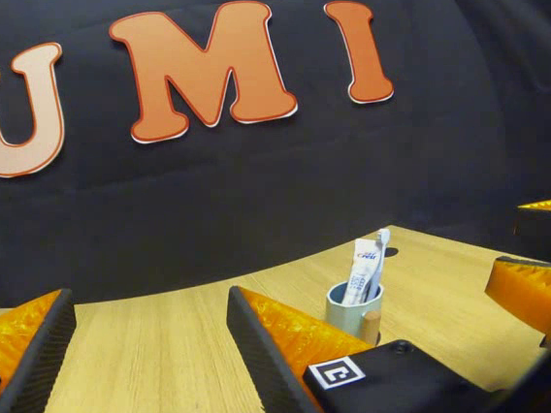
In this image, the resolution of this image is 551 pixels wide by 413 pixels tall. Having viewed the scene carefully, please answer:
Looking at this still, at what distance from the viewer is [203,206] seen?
0.61m

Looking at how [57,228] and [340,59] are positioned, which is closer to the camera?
[57,228]

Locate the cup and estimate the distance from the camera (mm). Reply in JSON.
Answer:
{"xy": [351, 310], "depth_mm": 406}

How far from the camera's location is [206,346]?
48.3 cm

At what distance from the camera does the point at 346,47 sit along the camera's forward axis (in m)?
0.69

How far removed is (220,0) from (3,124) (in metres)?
0.58

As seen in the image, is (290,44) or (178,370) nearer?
(178,370)

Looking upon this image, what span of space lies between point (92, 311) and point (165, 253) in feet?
0.78

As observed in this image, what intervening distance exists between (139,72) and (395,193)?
697 millimetres

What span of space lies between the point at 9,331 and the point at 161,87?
1.896 feet

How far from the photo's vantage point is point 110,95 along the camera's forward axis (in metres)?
0.51

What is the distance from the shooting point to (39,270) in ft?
1.66

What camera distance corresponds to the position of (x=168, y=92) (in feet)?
1.78

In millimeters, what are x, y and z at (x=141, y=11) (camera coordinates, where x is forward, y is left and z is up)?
(485, 240, 468)

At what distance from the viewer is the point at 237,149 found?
2.041 feet

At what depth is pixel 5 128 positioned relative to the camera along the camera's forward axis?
43.1 centimetres

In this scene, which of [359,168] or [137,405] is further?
[359,168]

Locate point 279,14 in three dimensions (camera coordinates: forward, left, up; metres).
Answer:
(0.621, -0.059, 0.507)
